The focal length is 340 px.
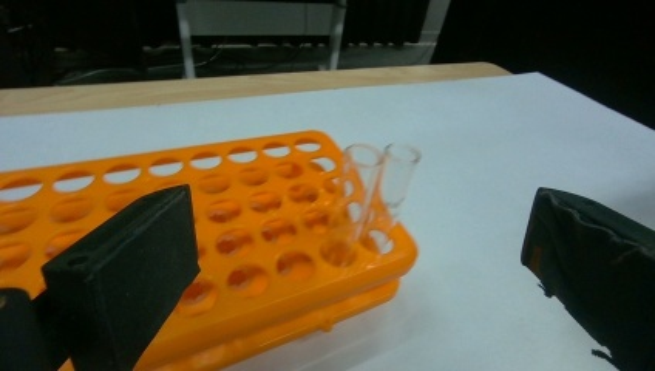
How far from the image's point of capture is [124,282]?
0.202ft

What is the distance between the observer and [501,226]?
26.8cm

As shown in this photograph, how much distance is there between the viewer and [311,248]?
16.4cm

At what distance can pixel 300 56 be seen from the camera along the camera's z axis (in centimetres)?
210.8

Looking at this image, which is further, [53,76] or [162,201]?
[53,76]

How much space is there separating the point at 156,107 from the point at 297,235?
241 millimetres

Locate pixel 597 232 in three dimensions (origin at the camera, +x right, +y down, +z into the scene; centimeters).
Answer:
(5.3, 0.9, 6.4)

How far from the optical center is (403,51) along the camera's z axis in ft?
8.080

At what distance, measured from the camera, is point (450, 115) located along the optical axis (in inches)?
15.95

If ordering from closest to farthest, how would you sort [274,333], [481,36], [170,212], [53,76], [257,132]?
1. [170,212]
2. [274,333]
3. [257,132]
4. [481,36]
5. [53,76]

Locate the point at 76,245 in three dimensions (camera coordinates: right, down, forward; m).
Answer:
(-0.046, 0.011, 0.061)

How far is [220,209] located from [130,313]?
0.119m

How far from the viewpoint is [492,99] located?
463 mm

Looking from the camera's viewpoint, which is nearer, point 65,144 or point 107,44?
point 65,144

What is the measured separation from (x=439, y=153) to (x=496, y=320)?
0.176m

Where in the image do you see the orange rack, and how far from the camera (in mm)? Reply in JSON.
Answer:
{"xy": [255, 232], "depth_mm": 167}

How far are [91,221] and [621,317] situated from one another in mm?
191

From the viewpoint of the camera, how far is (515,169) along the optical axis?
33.5 cm
